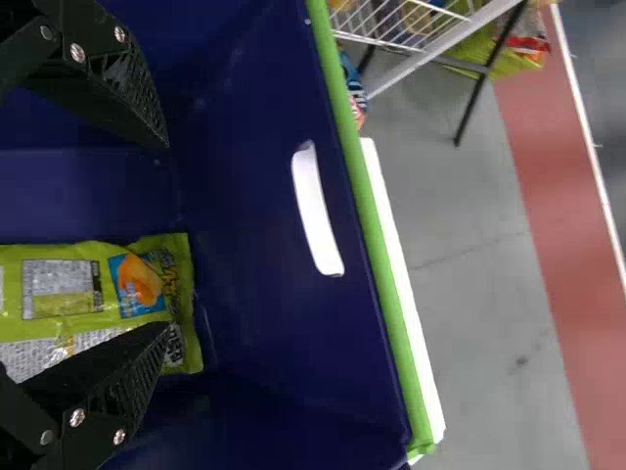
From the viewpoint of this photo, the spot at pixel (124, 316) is 400 mm away.
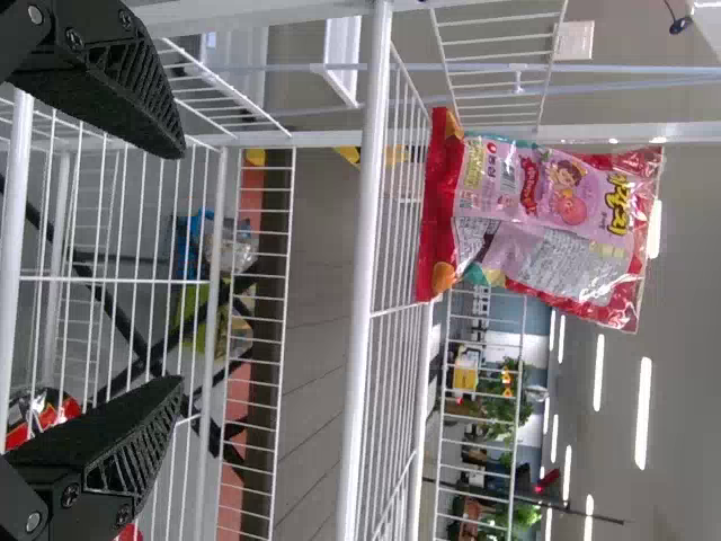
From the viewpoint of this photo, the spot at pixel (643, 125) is 418 mm away.
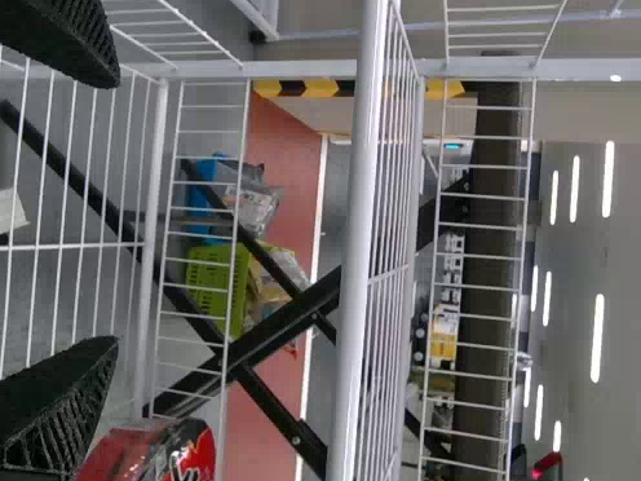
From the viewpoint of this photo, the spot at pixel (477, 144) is 452 mm away.
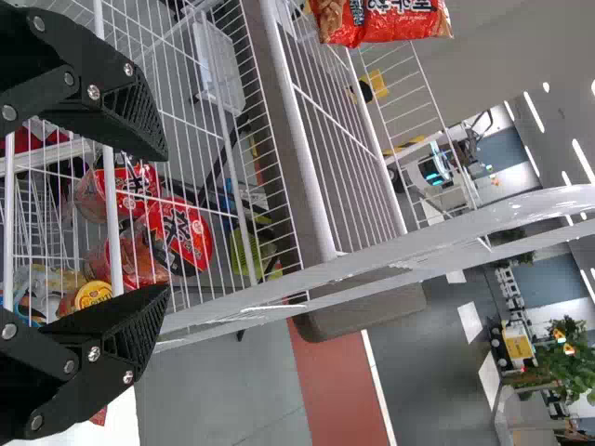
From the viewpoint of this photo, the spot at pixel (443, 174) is 3995 mm away.
